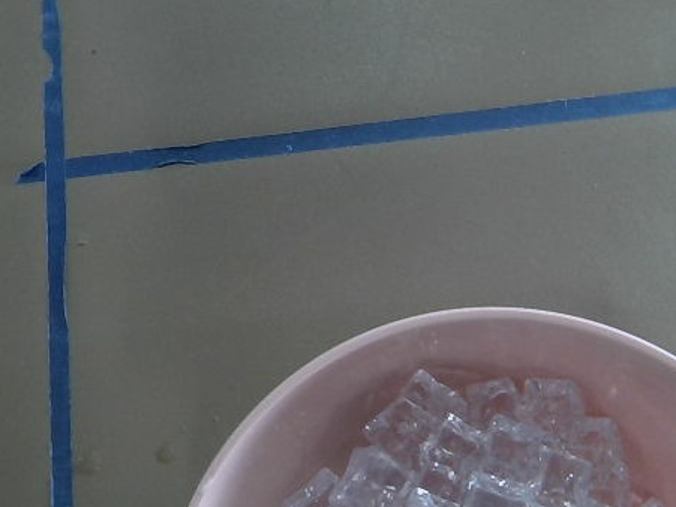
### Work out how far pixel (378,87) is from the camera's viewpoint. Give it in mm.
332 mm

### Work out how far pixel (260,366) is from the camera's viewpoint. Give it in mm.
313 mm

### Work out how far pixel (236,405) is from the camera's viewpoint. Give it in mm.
311 mm

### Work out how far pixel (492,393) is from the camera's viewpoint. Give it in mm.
269 mm

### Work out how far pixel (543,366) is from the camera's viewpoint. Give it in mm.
256 mm

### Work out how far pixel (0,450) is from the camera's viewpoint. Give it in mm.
314 mm

